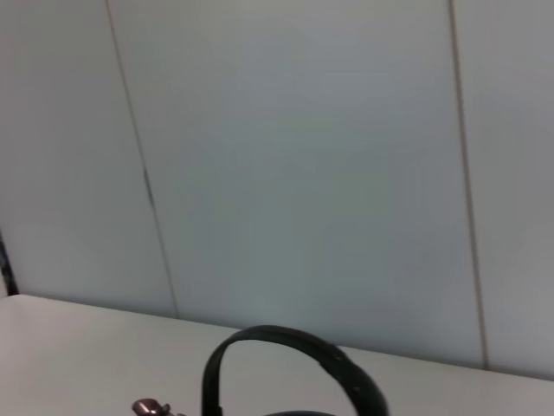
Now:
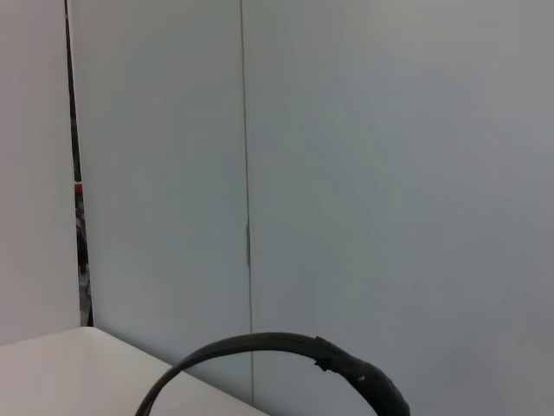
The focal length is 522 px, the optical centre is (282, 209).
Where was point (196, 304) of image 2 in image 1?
[113, 249]
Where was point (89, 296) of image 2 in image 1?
[8, 271]
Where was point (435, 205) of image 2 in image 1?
[286, 124]
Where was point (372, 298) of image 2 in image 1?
[255, 207]
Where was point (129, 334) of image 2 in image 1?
[57, 292]
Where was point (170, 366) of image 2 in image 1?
[101, 308]
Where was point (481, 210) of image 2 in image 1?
[317, 121]
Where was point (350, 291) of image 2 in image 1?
[237, 206]
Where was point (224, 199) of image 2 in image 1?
[120, 152]
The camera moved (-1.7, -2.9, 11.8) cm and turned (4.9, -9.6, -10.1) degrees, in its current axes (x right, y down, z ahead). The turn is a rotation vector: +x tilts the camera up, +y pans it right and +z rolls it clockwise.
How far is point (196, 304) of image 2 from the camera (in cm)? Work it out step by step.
In image 1: (113, 249)
Lens distortion: small
With the camera's turn undone = (113, 249) rotated by (-4.9, 9.6, 10.1) degrees = (196, 270)
Shift in y = 270 − 304 = -34 px
Pixels from centre = 270 − 209 = 61 px
Depth = (focal length × move down − pixels from centre × move ahead) / shift = (522 × (-2.9) − 61 × 11.8) / (-34) = (-1513.8 − 719.8) / (-34) = -2233.6 / (-34) = 65.7 cm
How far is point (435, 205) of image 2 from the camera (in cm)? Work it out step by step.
In image 1: (286, 124)
Lens distortion: small
With the camera's turn undone = (286, 124) rotated by (-4.9, 9.6, 10.1) degrees = (385, 178)
Shift in x = 385 − 435 = -50 px
Pixels from centre = 385 − 282 = 103 px
Depth = (focal length × move right − pixels from centre × move ahead) / shift = (522 × (-1.7) − 103 × 11.8) / (-50) = (-887.4 − 1215.4) / (-50) = -2102.8 / (-50) = 42.1 cm
